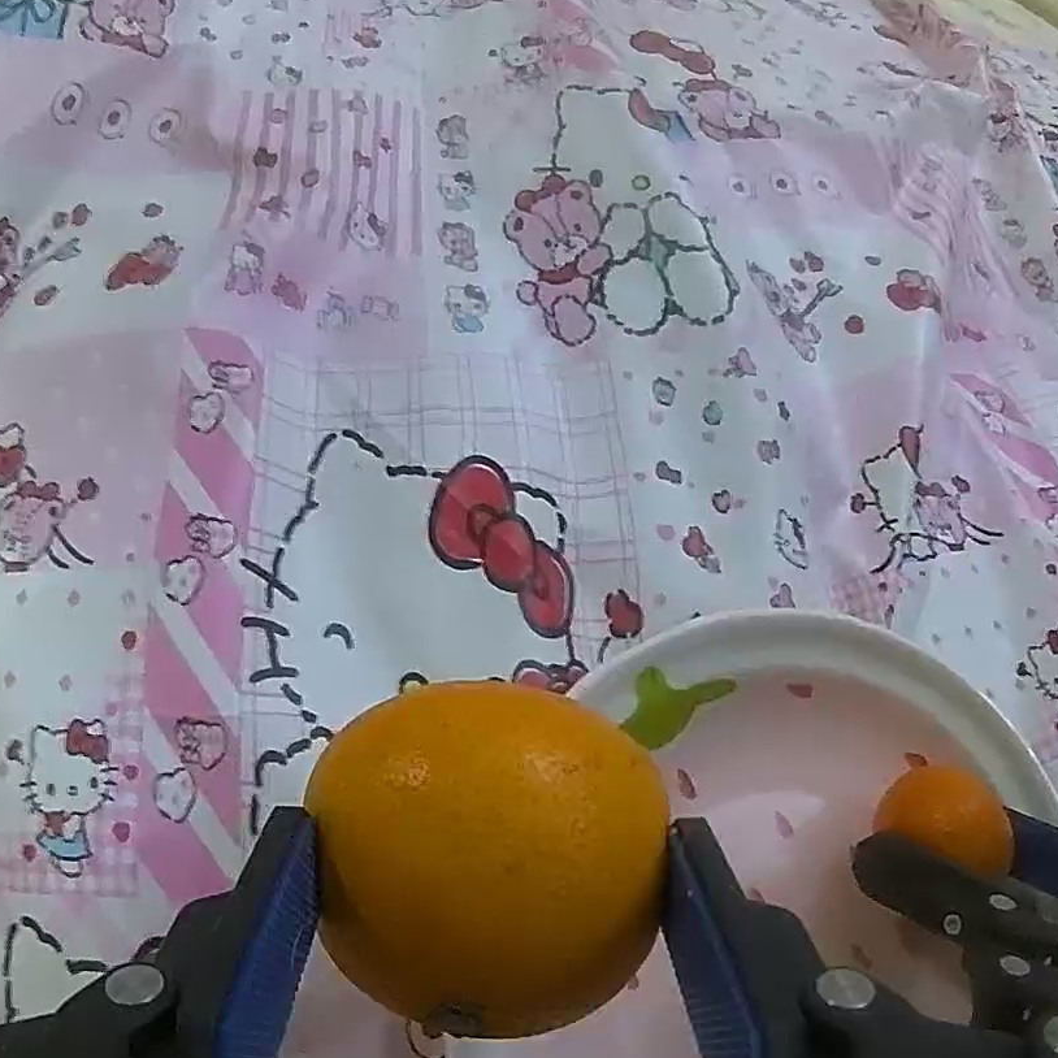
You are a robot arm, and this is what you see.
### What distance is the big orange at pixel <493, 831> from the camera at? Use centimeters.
around 10.3 cm

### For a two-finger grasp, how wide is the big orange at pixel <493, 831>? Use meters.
around 0.049 m

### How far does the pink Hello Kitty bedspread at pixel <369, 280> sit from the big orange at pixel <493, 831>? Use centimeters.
around 22.4 cm

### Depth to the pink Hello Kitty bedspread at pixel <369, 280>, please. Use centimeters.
around 26.4 cm

